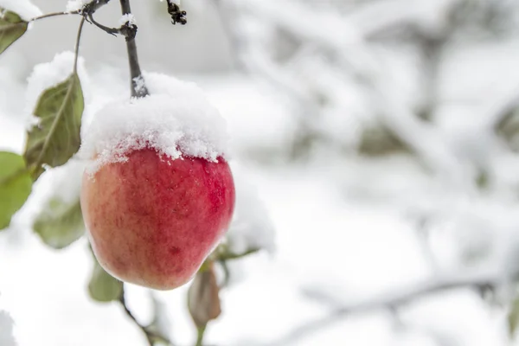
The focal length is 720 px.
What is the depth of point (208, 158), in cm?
34.0
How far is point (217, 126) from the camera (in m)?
0.347
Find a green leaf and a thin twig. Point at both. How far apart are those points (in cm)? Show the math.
Green leaf: pixel (56, 125), depth ≈ 32.7 cm
Thin twig: pixel (78, 45), depth ≈ 32.6 cm
Offset in the image plane ≈ 3.8 cm
Depth offset = 32.7 - 32.6 = 0.1 cm
Total distance = sqrt(offset in the image plane^2 + depth offset^2) = sqrt(3.8^2 + 0.1^2) = 3.8 cm
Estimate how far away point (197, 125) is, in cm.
34.1
